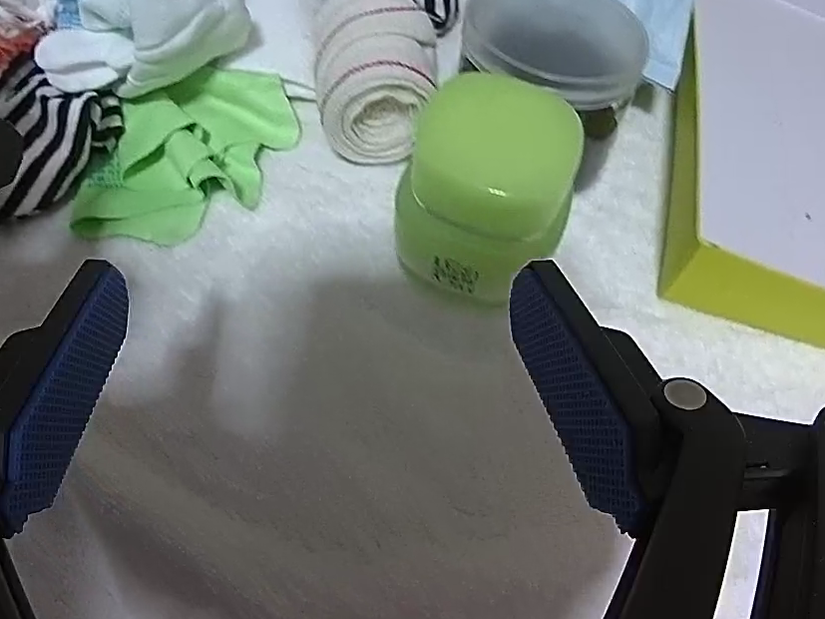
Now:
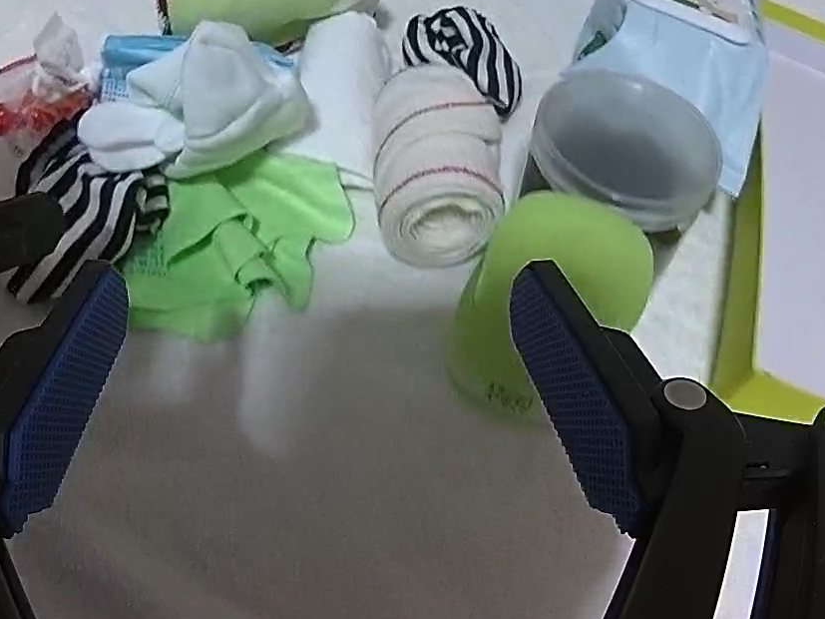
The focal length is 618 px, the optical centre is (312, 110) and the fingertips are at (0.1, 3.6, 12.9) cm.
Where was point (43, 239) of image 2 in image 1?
[0, 164]
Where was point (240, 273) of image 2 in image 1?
[191, 174]
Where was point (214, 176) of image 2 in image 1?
[165, 93]
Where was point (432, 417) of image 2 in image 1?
[383, 302]
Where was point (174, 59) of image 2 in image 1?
out of view
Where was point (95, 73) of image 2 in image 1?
[50, 10]
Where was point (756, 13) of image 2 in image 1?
out of view
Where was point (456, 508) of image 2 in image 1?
[412, 389]
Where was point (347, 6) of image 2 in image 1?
out of view
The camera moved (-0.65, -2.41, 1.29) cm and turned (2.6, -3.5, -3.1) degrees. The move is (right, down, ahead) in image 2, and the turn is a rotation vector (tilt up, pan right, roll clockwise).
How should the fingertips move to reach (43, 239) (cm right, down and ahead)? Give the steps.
In image 1: (0, 164)
Lens distortion: too large to triangulate
Depth ≈ 16.4 cm
Right of the camera ≈ -7.8 cm
Down from the camera ≈ 3.7 cm
Offset = (right, down, depth) - fingertips = (-7.8, 3.7, 16.4) - (0.1, 3.6, 12.9) = (-7.9, 0.1, 3.5) cm
Between the fingers? no
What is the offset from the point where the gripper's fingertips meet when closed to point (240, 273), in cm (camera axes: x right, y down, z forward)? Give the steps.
In image 1: (191, 174)
Lens distortion: small
Without the rotation = (191, 174) rotated by (-2.6, 3.5, 3.1) degrees = (225, 196)
Disparity in y = 196 - 273 = -77 px
Pixels from centre = 196 - 110 = 86 px
Depth = (focal length · move down - pixels from centre · move ahead) / disparity = (618 · (-2.41) - 86 · 1.29) / (-77) = (-1489.38 - 110.94) / (-77) = -1600.32 / (-77) = 20.8 cm
Right of the camera = (x - centre x) · depth / focal length = (240 - 312) · 20.8 / 618 = -2.4 cm
Down from the camera = (y - centre y) · depth / focal length = (273 - 110) · 20.8 / 618 = 5.5 cm
Offset = (right, down, depth) - fingertips = (-2.4, 5.5, 20.8) - (0.1, 3.6, 12.9) = (-2.5, 1.9, 7.9) cm
Between the fingers? no
